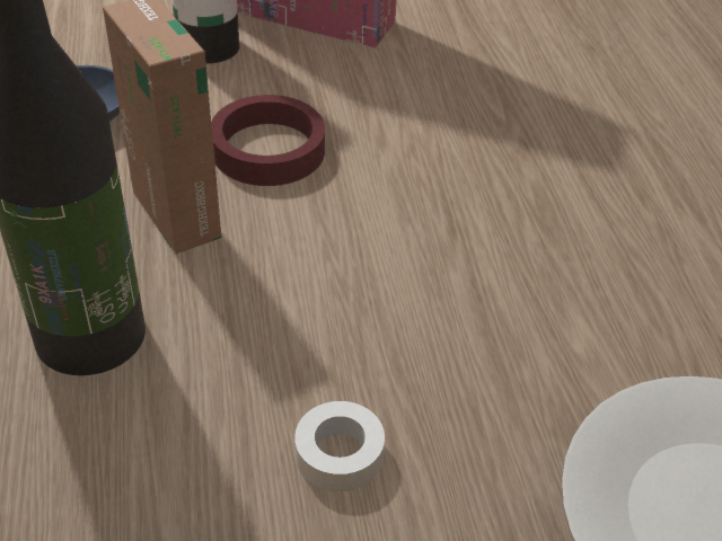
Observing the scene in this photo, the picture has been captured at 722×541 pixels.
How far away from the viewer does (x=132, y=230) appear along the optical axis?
80.8 centimetres

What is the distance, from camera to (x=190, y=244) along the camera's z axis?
2.592 ft

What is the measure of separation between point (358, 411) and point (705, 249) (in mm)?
334

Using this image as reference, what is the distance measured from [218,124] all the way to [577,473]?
0.43 meters

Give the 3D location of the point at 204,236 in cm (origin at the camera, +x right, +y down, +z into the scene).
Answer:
(-12.0, -2.6, 79.3)

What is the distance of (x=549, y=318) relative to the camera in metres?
0.75

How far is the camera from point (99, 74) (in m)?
0.93

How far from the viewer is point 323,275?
0.78 m

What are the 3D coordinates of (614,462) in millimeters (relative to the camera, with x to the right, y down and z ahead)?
(162, 123, 649)

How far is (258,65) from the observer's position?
980 millimetres

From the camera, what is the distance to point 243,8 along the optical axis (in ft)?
3.41

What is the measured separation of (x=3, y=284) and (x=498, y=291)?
0.37 metres

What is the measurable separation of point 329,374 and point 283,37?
436 mm

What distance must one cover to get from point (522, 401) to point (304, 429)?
0.15 metres

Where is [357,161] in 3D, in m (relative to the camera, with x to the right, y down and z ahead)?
(-0.003, -0.094, 0.879)

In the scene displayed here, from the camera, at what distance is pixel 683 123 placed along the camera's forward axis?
0.94 meters

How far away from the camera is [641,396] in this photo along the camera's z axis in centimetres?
67.8
